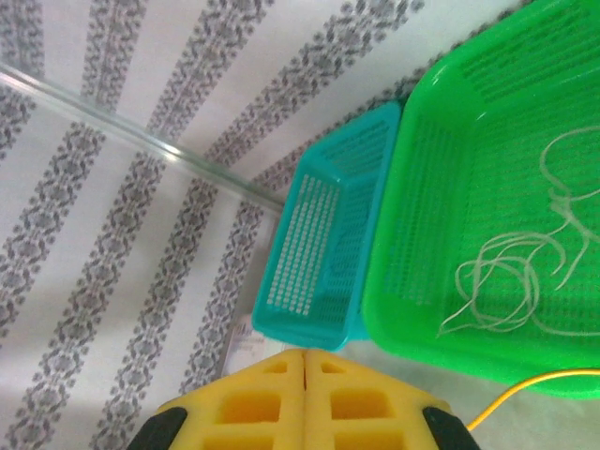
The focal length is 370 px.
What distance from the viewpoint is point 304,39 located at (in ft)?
1.647

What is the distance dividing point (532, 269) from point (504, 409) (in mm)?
134

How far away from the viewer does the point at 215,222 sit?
0.897m

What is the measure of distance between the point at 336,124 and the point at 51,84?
57.4cm

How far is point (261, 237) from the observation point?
95.8cm

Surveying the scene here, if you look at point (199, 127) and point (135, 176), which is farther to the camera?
point (135, 176)

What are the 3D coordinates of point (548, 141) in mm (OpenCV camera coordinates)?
(275, -97, 403)

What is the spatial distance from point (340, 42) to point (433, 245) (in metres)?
0.293

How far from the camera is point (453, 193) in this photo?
47.6 cm

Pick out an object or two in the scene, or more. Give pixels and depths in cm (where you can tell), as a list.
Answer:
- whitish cable (507, 280)
- green basket (387, 243): 43.7 cm

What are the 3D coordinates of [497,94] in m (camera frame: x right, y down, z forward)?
(0.251, -0.171, 0.464)

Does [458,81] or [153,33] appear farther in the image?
[153,33]

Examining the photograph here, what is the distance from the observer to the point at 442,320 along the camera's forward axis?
0.425m

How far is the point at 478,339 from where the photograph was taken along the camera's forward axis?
376 mm

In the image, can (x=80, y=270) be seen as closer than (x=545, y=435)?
No

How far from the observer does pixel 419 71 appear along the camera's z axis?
0.503 meters

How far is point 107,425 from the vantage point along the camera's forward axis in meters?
0.705

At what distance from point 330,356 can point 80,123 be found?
867 mm
